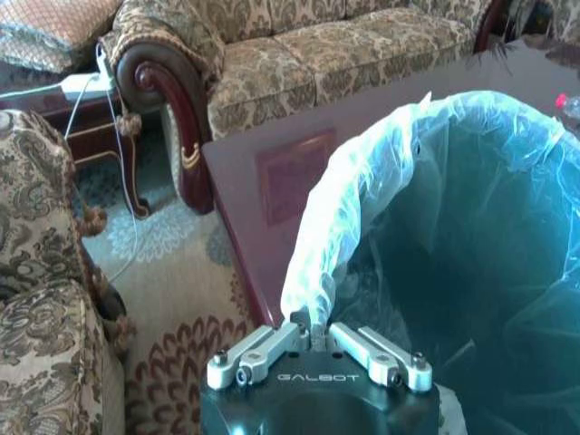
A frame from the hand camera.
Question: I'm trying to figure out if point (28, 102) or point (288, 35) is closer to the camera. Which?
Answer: point (28, 102)

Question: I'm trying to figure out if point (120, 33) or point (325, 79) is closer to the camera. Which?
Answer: point (120, 33)

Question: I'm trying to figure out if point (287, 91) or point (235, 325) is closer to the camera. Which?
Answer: point (235, 325)

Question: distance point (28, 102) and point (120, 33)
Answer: 429 mm

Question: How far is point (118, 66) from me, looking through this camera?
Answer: 1106 mm

